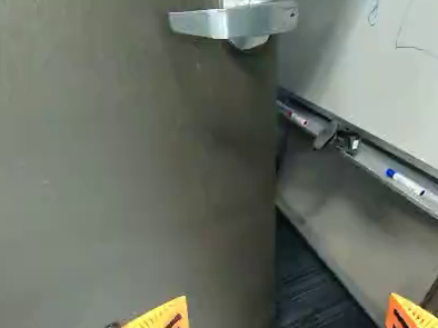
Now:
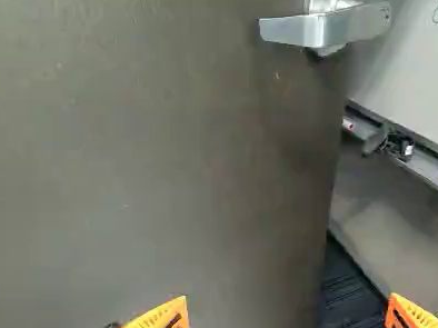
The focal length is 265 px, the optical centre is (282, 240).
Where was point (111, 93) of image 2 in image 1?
[23, 80]
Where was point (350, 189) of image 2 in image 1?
[311, 184]
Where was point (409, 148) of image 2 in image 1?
[356, 142]
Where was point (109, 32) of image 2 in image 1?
[17, 26]
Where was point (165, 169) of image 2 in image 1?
[85, 152]
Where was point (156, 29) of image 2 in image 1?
[64, 23]
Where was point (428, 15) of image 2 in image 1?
[365, 17]
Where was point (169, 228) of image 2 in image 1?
[96, 210]
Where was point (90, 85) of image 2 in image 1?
[1, 72]
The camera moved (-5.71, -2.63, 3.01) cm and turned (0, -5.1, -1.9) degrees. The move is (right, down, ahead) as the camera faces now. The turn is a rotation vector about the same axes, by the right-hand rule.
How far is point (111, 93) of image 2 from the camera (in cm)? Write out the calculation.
Match in image 1: (23, 80)
Lens distortion: too large to triangulate
Estimated depth ≈ 18.3 cm
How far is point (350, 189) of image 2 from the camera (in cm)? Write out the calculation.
Match in image 1: (311, 184)
Lens distortion: small
Without the rotation = (311, 184) rotated by (0, 5.1, 1.9) degrees = (337, 185)
Disparity in x = 337 - 350 = -13 px
Pixels from centre = 337 - 282 = 55 px
Depth = (focal length · move right - pixels from centre · move ahead) / disparity = (265 · (-5.71) - 55 · 3.01) / (-13) = (-1513.15 - 165.55) / (-13) = -1678.7 / (-13) = 129.1 cm
